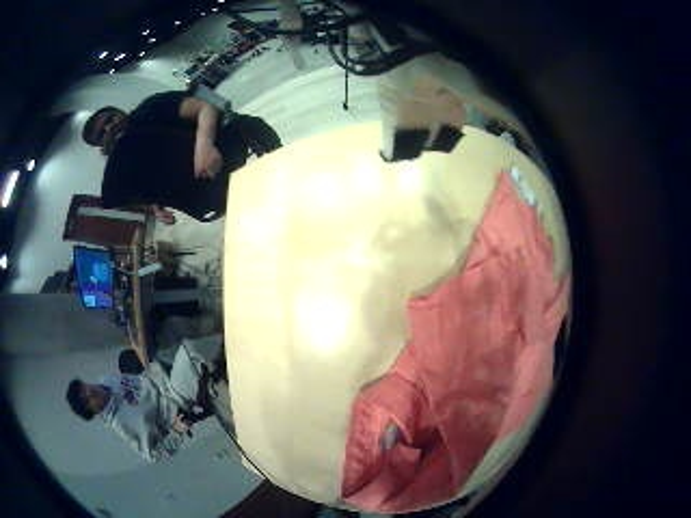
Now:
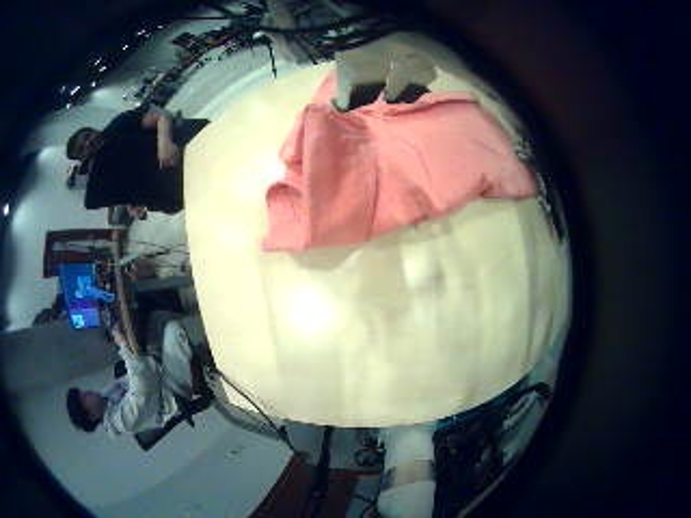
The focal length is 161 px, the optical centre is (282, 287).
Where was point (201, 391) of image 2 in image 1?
[204, 405]
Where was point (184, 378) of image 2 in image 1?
[190, 395]
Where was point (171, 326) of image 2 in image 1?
[186, 347]
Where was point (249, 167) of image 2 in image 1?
[342, 307]
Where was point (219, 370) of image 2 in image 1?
[239, 444]
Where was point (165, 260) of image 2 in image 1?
[189, 253]
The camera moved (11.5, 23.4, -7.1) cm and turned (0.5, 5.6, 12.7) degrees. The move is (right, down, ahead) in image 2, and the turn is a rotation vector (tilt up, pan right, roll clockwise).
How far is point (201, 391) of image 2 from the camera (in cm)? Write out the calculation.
Match in image 1: (204, 405)
Lens distortion: too large to triangulate
Depth ≈ 90.1 cm
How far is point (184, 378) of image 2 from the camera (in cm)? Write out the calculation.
Match in image 1: (190, 395)
Lens distortion: too large to triangulate
Depth ≈ 80.5 cm
